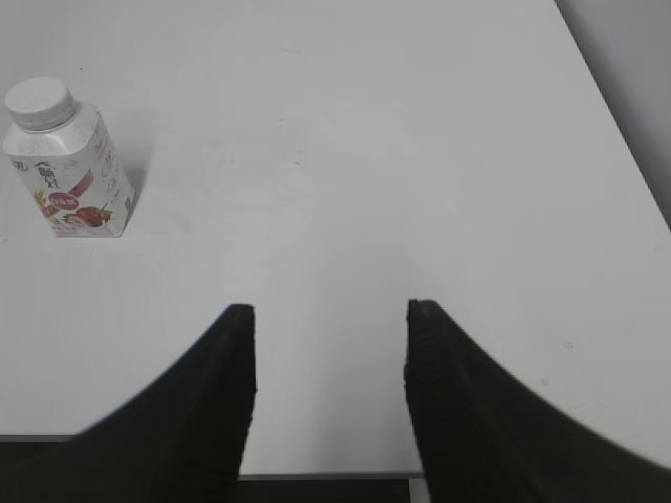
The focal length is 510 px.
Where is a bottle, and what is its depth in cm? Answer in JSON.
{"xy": [68, 169], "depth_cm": 35.5}
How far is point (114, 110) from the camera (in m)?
0.52
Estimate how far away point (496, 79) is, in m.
0.55
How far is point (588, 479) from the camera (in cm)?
5.8
